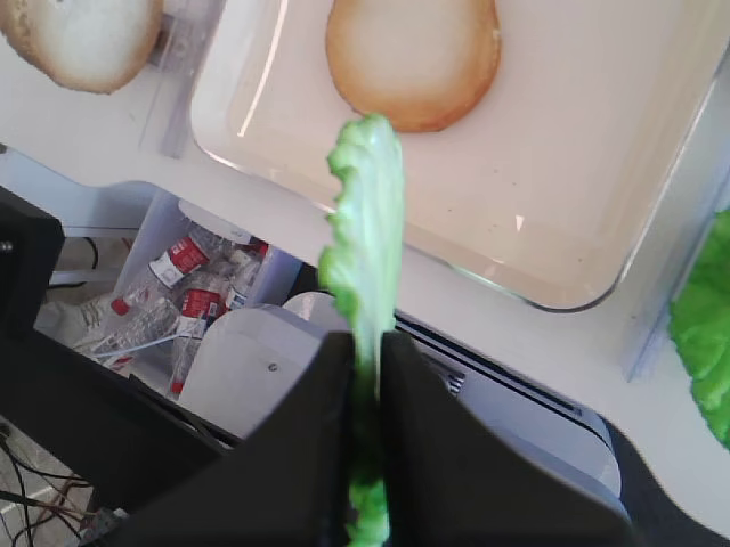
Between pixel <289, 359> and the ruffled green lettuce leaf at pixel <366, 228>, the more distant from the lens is pixel <289, 359>.
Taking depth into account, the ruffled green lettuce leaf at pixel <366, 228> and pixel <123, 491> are 379mm apart.
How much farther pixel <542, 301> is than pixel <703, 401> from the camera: 47mm.
